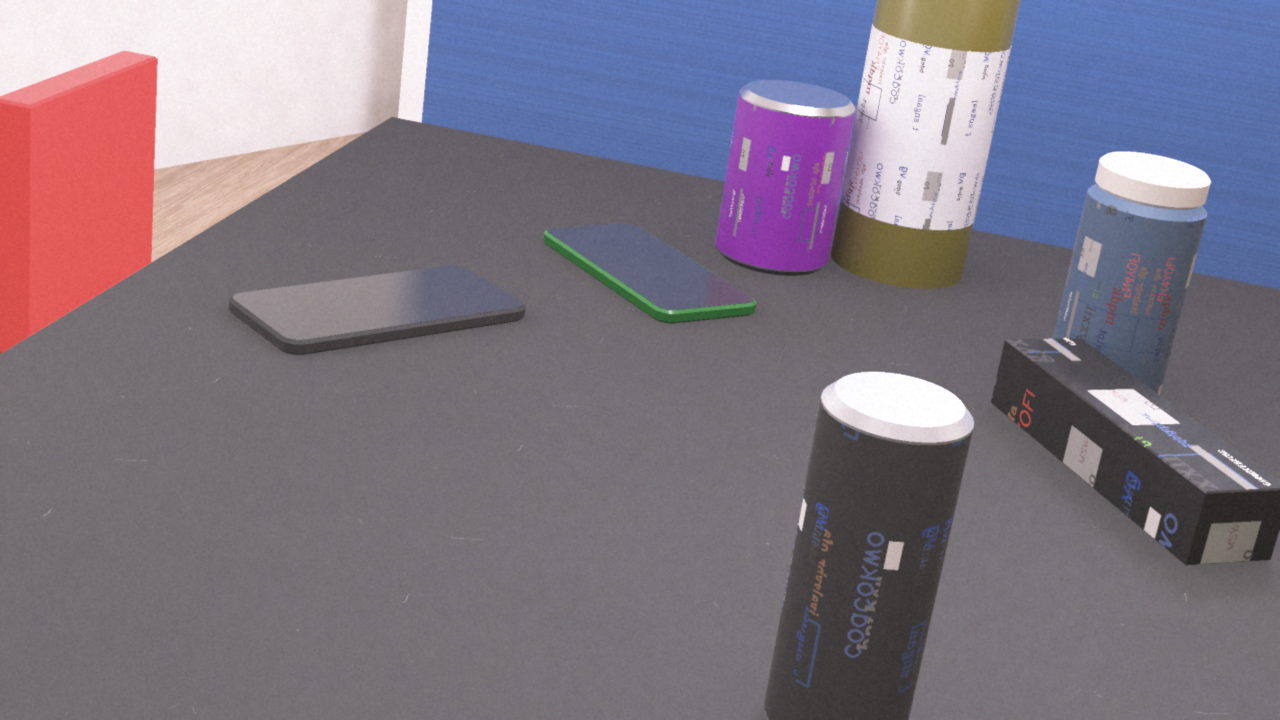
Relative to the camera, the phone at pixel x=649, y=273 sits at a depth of 1085 mm.
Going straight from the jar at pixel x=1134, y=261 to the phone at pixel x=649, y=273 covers 287 mm.
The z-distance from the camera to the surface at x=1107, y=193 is 971 mm.
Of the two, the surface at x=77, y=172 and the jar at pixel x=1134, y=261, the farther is the surface at x=77, y=172.
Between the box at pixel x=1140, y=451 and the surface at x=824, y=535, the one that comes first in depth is the surface at x=824, y=535.
